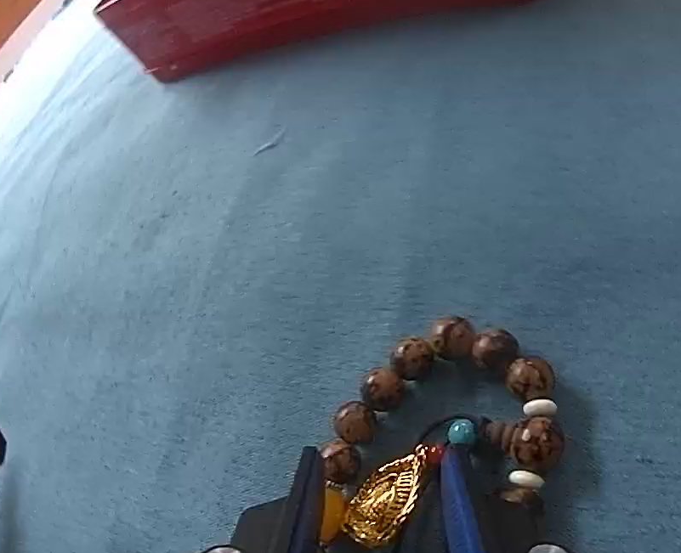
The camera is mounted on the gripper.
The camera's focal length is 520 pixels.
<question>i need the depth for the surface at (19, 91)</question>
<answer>About 556 mm</answer>
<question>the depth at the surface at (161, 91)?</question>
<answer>About 297 mm</answer>
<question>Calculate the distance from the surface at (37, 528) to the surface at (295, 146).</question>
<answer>About 196 mm</answer>
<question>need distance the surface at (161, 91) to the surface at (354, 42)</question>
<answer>About 137 mm</answer>
